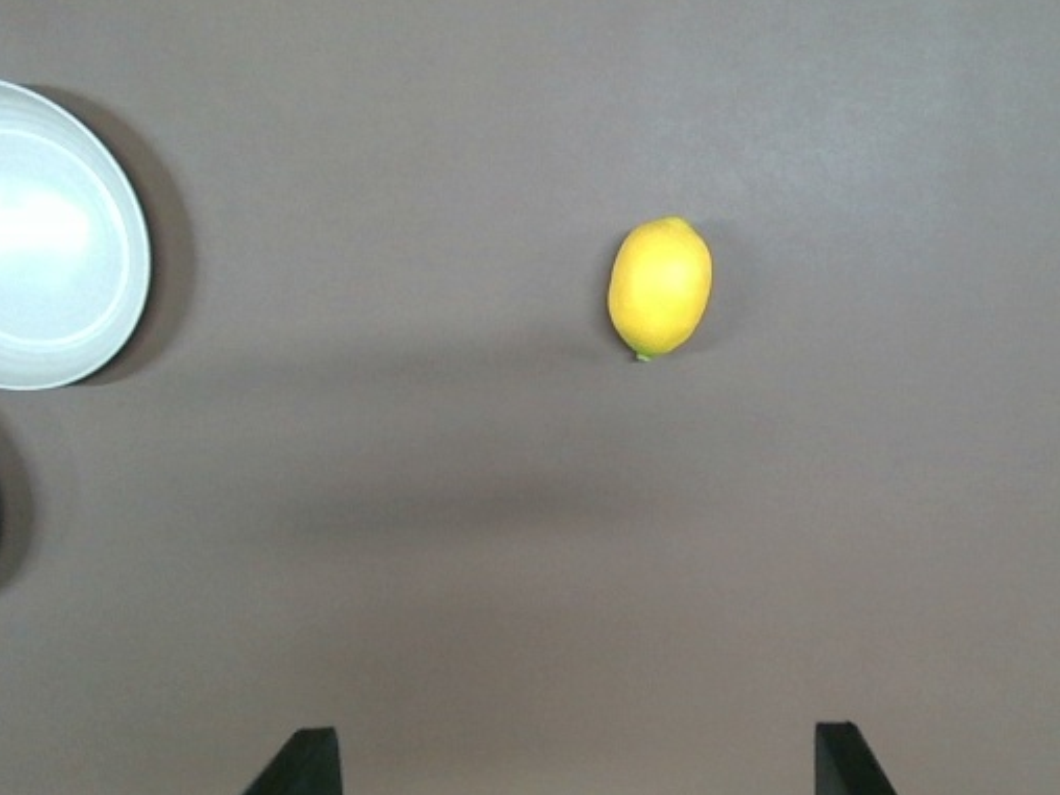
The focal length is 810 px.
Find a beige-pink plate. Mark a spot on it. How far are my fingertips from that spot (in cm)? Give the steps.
Where the fingertips would meet: pixel (580, 735), depth ≈ 16.4 cm
Beige-pink plate: pixel (34, 230), depth ≈ 53.9 cm
Forward = object depth - fingertip depth = 53.9 - 16.4 = 37.5 cm
Right of the fingertips ≈ -39.3 cm
Down from the fingertips ≈ -20.2 cm
Straight-line distance = sqrt(forward^2 + right^2 + down^2) = sqrt(37.5^2 + (-39.3)^2 + (-20.2)^2) = 58.0 cm
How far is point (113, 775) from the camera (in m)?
0.656
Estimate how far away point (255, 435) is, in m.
0.579
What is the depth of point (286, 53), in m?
0.513
